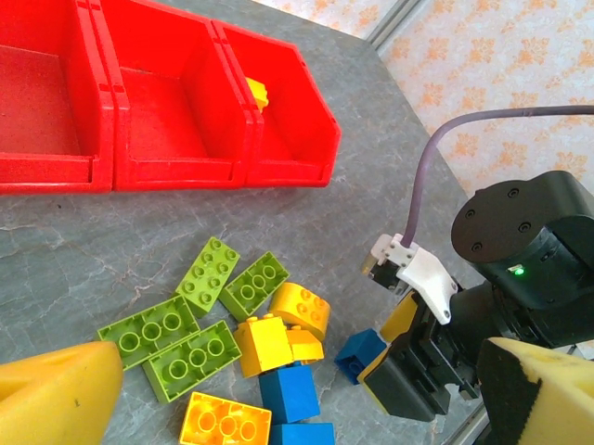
In the picture, if the green lego @ 180,366 slid a little to the left, would the sideways gap between the green lego @ 180,366 and the blue brick @ 288,388 widen?
a. no
b. yes
b
Which direction, left or right, do you sweep the green lego @ 180,366 to get it closer to the gripper, as the camera sees it?
a. right
b. left
a
